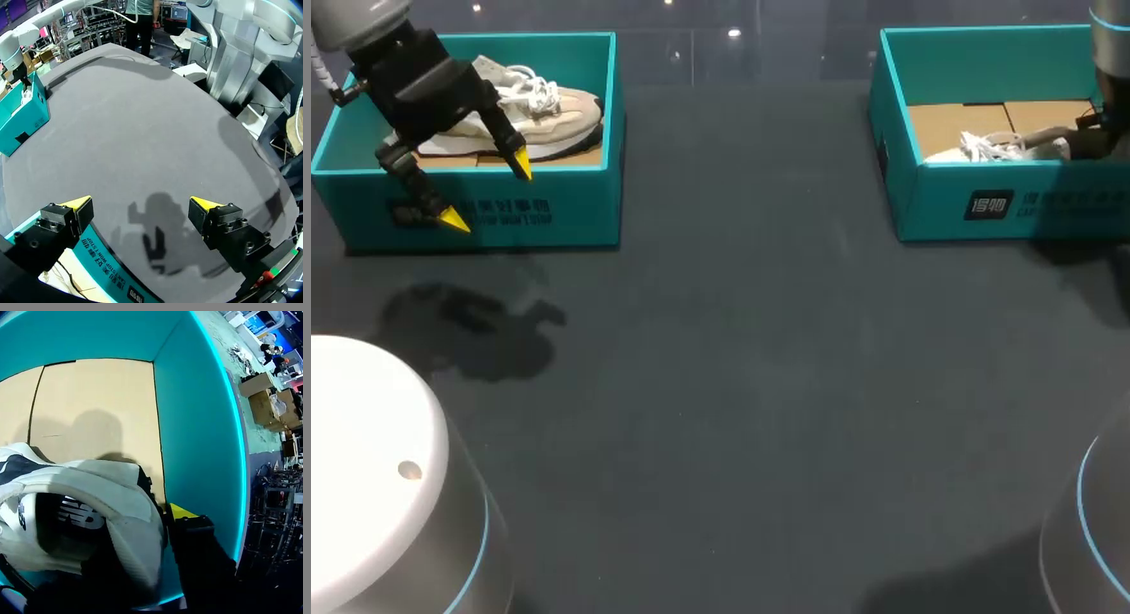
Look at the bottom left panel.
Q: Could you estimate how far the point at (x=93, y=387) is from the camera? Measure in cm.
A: 17.0 cm.
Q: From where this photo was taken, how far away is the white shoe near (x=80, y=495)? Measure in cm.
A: 7.0 cm.
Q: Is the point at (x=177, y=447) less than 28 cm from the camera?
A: Yes.
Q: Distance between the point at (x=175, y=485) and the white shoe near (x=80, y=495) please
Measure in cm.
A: 12.4 cm.
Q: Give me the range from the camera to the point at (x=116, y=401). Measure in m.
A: 0.182 m.
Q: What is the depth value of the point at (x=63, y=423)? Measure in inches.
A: 6.2 in.
